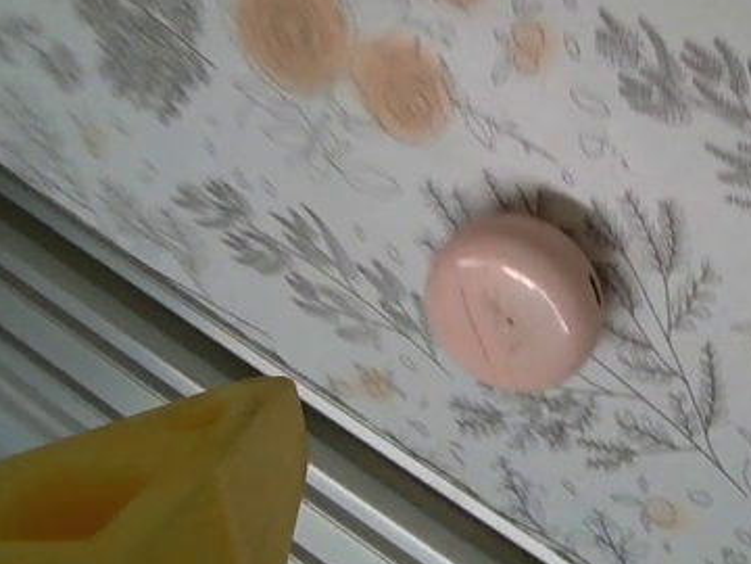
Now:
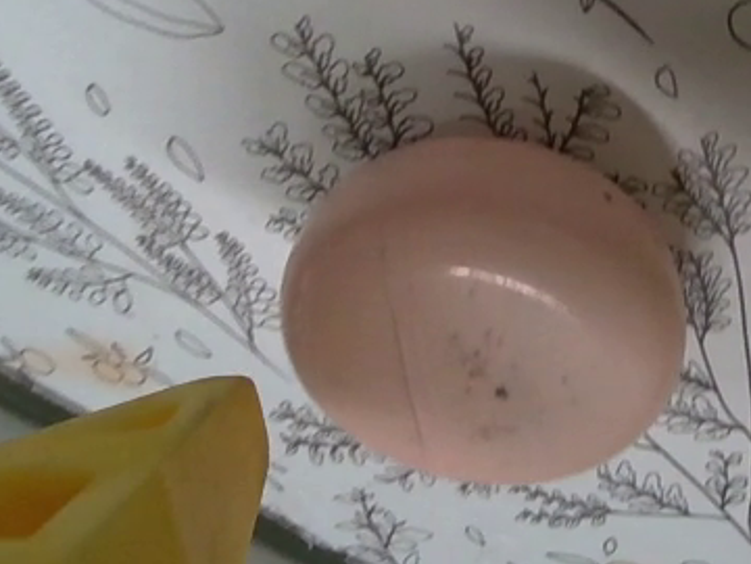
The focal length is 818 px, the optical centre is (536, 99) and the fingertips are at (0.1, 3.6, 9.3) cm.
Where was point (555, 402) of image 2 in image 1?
[535, 329]
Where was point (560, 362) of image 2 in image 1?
[531, 305]
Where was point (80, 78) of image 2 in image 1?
[352, 224]
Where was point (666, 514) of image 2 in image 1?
[664, 451]
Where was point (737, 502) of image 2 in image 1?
[697, 433]
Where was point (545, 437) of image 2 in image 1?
[538, 353]
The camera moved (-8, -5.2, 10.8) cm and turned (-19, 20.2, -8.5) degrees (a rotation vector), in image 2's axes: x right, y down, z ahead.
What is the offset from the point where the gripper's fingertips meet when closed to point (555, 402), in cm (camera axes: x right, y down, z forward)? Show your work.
Same point in image 1: (535, 329)
Lens distortion: small
Without the rotation = (535, 329) rotated by (19, -20.2, 8.5) degrees = (222, 31)
Disparity in y = 31 - 402 = -371 px
Pixels from centre = 31 - 99 = -68 px
Depth = (focal length × move down - pixels from centre × move ahead) / disparity = (818 × (-5.2) - (-68) × 10.8) / (-371) = (-4253.6 - (-734.4)) / (-371) = -3519.2 / (-371) = 9.5 cm
Right of the camera = (x - centre x) × depth / focal length = (555 - 536) × 9.5 / 818 = 0.2 cm
Down from the camera = (y - centre y) × depth / focal length = (402 - 99) × 9.5 / 818 = 3.5 cm
Offset = (right, down, depth) - fingertips = (0.2, 3.5, 9.5) - (0.1, 3.6, 9.3) = (0.1, -0.1, 0.2) cm
Would closing now pinch that exact spot? yes
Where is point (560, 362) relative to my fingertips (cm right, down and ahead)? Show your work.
Same point in image 1: (531, 305)
Lens distortion: small
Without the rotation = (531, 305) rotated by (19, -20.2, 8.5) degrees = (220, 7)
Disparity in y = 7 - 362 = -355 px
Pixels from centre = 7 - 99 = -92 px
Depth = (focal length × move down - pixels from centre × move ahead) / disparity = (818 × (-5.2) - (-92) × 10.8) / (-355) = (-4253.6 - (-993.6)) / (-355) = -3260 / (-355) = 9.2 cm
Right of the camera = (x - centre x) × depth / focal length = (560 - 536) × 9.2 / 818 = 0.3 cm
Down from the camera = (y - centre y) × depth / focal length = (362 - 99) × 9.2 / 818 = 3.0 cm
Offset = (right, down, depth) - fingertips = (0.3, 3.0, 9.2) - (0.1, 3.6, 9.3) = (0.2, -0.6, -0.1) cm
Would closing now pinch that exact spot? yes
